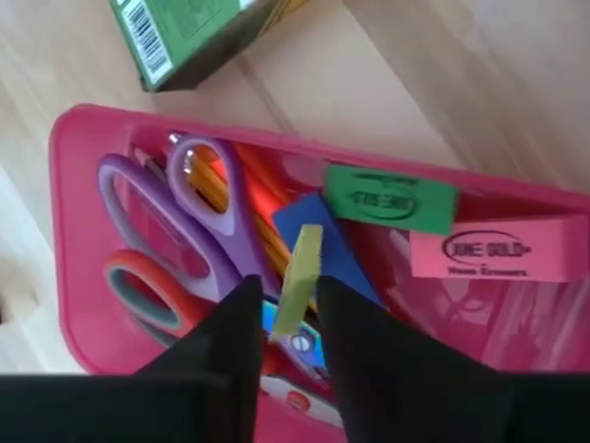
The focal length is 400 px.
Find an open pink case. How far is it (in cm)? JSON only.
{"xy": [547, 332], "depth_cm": 12.9}
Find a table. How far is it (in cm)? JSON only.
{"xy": [498, 85], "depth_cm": 12.4}
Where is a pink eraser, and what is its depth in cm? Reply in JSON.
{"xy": [508, 250], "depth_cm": 12.5}
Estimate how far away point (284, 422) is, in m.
0.187
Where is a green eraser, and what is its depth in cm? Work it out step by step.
Position in the image: (387, 201)
Opposite edges: (323, 187), (455, 211)
Apparent span = √((455 - 323)² + (211 - 187)²) = 134 px
True span ≈ 4.5 cm
Depth = focal length · true span / apparent span = 400 · 4.5 / 134 = 13.4 cm
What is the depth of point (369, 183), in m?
0.139
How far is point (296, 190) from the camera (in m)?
0.164
